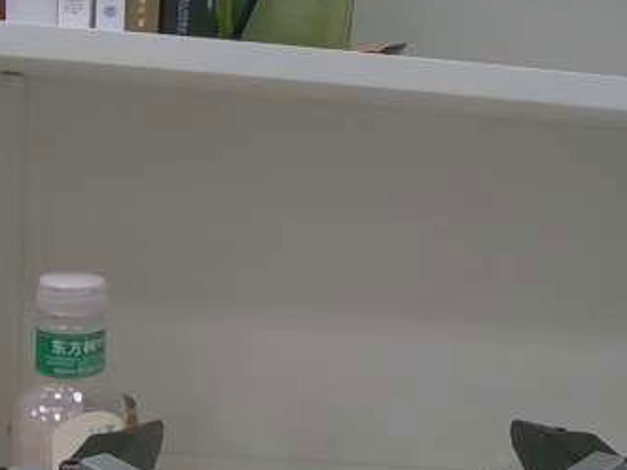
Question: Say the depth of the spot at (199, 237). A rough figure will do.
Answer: 651 mm.

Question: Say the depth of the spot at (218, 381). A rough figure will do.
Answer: 671 mm.

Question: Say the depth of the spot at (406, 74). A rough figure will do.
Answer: 408 mm.

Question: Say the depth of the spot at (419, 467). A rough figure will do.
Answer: 692 mm.

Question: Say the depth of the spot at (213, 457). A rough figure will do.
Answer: 676 mm.

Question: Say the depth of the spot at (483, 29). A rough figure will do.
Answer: 642 mm.

